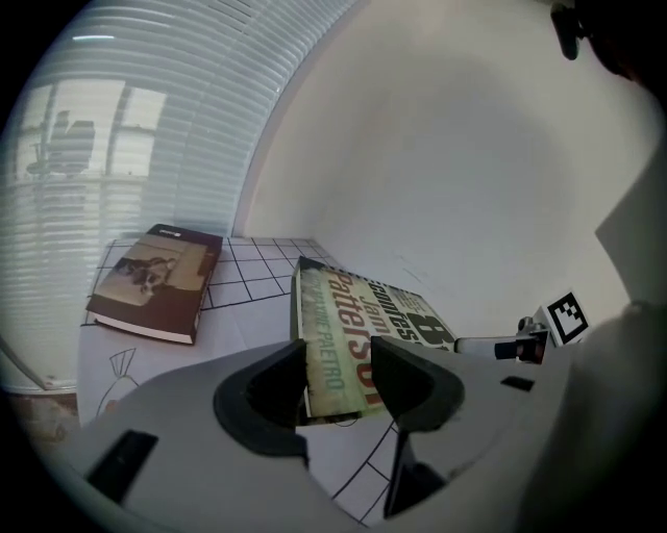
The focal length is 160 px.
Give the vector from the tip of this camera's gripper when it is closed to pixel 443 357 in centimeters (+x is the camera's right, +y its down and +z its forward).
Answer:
(4.3, -1.0, -5.2)

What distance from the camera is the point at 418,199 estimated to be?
365 mm

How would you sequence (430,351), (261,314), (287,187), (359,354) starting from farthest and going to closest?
(287,187), (261,314), (359,354), (430,351)

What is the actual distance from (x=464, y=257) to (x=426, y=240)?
3.94 inches

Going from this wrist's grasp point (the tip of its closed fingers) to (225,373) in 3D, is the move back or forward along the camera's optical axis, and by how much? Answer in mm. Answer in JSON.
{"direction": "back", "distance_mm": 63}

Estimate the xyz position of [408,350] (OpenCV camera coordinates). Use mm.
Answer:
(38, 44, 71)

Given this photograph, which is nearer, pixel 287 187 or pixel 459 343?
pixel 459 343

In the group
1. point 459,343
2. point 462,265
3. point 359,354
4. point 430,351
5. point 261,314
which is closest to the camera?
point 430,351

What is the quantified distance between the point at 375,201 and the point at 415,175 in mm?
133

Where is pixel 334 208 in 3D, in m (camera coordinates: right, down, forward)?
(-0.001, -0.197, 0.529)

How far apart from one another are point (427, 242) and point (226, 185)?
0.520m

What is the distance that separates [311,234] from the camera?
22.58 inches

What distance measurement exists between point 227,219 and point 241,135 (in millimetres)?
213

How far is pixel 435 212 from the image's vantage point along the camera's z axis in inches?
13.48

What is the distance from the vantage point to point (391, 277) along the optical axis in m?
0.426

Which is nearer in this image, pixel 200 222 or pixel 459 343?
pixel 459 343

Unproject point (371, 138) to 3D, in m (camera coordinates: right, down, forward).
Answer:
(0.120, -0.409, 0.421)

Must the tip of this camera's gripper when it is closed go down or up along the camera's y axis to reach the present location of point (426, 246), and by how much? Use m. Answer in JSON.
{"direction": "up", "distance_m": 0.101}

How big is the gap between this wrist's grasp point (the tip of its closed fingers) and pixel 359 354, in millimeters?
22

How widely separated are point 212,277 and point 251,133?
32.5cm

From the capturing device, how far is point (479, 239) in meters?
0.284

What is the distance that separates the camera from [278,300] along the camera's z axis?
291 millimetres

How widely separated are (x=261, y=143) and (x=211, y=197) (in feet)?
0.576

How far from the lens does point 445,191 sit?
0.320m

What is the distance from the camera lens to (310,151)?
1.219 feet

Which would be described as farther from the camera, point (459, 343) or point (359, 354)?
point (459, 343)

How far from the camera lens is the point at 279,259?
399 millimetres
